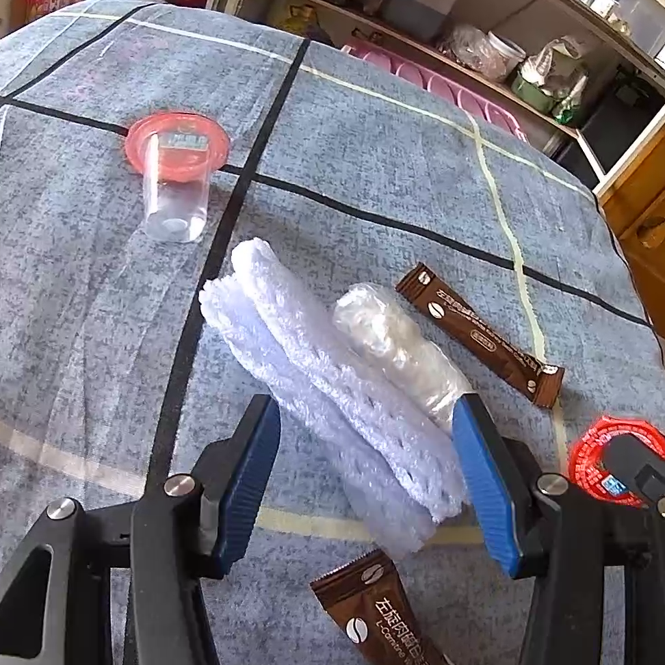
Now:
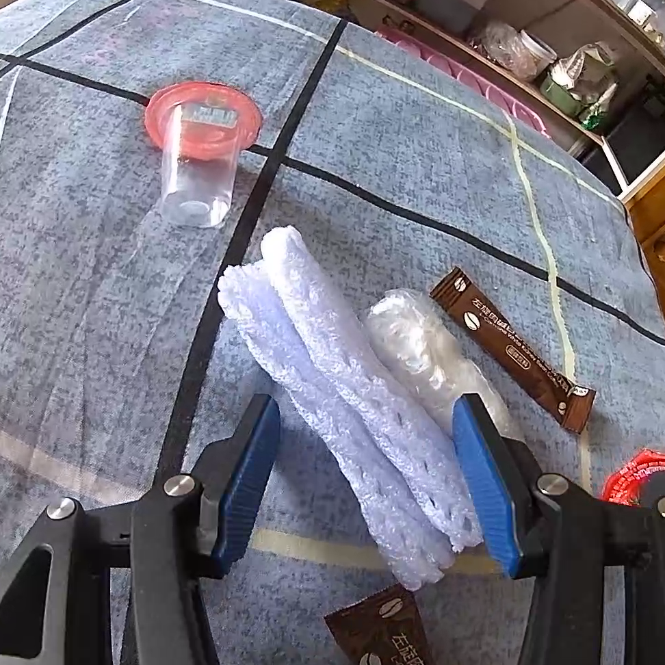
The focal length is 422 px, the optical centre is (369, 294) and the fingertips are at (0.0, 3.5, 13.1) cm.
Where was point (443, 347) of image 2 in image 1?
[405, 331]
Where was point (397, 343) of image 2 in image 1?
[362, 331]
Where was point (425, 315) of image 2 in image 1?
[386, 303]
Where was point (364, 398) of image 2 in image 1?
[335, 385]
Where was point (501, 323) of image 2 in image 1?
[466, 310]
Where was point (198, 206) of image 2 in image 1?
[178, 223]
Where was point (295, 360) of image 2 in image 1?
[271, 357]
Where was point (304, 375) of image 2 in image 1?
[280, 371]
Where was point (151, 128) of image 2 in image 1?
[132, 156]
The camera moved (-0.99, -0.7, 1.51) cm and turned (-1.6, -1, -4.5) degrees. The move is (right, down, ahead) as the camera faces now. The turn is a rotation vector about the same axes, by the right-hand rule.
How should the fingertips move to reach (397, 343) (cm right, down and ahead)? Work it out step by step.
In image 1: (362, 331)
Lens distortion: small
With the camera's turn undone = (362, 331) rotated by (1.6, 1, 4.5) degrees = (367, 319)
Disparity in x = 367 - 397 = -30 px
Pixels from centre = 367 - 369 = -2 px
Depth = (focal length × move right - pixels from centre × move ahead) / disparity = (422 × (-0.99) - (-2) × 1.51) / (-30) = (-417.78 - (-3.02)) / (-30) = -414.76 / (-30) = 13.8 cm
Right of the camera = (x - centre x) × depth / focal length = (397 - 369) × 13.8 / 422 = 0.9 cm
Down from the camera = (y - centre y) × depth / focal length = (343 - 294) × 13.8 / 422 = 1.6 cm
Offset = (right, down, depth) - fingertips = (0.9, 1.6, 13.8) - (0.0, 3.5, 13.1) = (0.9, -1.9, 0.7) cm
If I closed now, would that point be between the fingertips? maybe
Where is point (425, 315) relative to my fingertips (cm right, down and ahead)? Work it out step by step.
In image 1: (386, 303)
Lens distortion: small
With the camera's turn undone = (386, 303) rotated by (1.6, 1, 4.5) degrees = (393, 293)
Disparity in x = 393 - 425 = -32 px
Pixels from centre = 393 - 369 = 24 px
Depth = (focal length × move right - pixels from centre × move ahead) / disparity = (422 × (-0.99) - 24 × 1.51) / (-32) = (-417.78 - 36.24) / (-32) = -454.02 / (-32) = 14.2 cm
Right of the camera = (x - centre x) × depth / focal length = (425 - 369) × 14.2 / 422 = 1.9 cm
Down from the camera = (y - centre y) × depth / focal length = (315 - 294) × 14.2 / 422 = 0.7 cm
Offset = (right, down, depth) - fingertips = (1.9, 0.7, 14.2) - (0.0, 3.5, 13.1) = (1.9, -2.8, 1.1) cm
If I closed now, would that point be between the fingertips? no
